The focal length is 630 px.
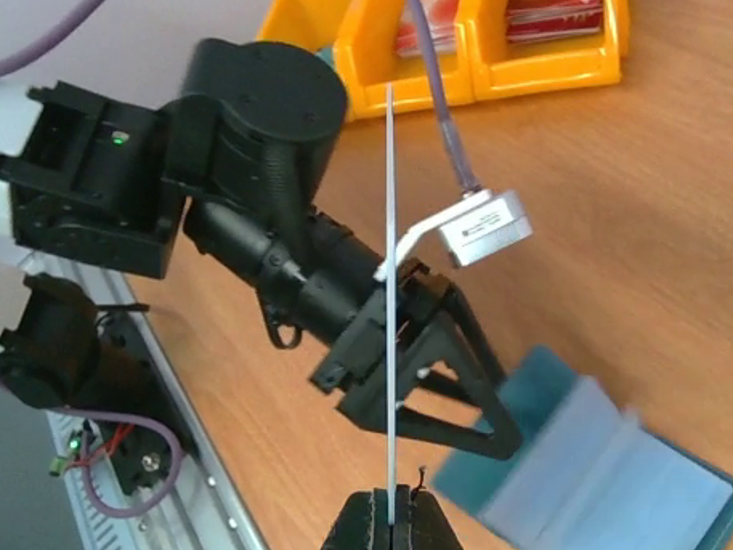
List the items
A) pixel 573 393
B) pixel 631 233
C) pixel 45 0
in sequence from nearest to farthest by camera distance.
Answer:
pixel 573 393 → pixel 631 233 → pixel 45 0

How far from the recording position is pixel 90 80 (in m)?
0.715

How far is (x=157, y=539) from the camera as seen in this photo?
479 millimetres

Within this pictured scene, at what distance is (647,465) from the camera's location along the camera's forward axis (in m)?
0.350

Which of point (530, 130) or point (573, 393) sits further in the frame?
point (530, 130)

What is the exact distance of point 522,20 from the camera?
1.902ft

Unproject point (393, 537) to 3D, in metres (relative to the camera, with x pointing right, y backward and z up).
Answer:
(0.003, -0.077, -0.033)

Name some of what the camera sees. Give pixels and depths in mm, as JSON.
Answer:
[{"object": "card holder", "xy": [616, 505], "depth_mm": 347}]

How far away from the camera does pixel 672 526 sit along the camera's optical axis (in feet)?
1.077

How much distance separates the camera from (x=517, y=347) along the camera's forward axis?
43.5 centimetres

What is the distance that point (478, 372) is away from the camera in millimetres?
292

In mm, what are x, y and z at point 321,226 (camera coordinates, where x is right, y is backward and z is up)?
(-23, -327, 24)

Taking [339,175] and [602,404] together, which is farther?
[339,175]

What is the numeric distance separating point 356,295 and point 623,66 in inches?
14.04

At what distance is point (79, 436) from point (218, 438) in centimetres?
14.3

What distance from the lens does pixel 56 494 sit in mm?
551

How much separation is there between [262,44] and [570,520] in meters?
0.300

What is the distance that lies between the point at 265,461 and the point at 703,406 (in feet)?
1.005
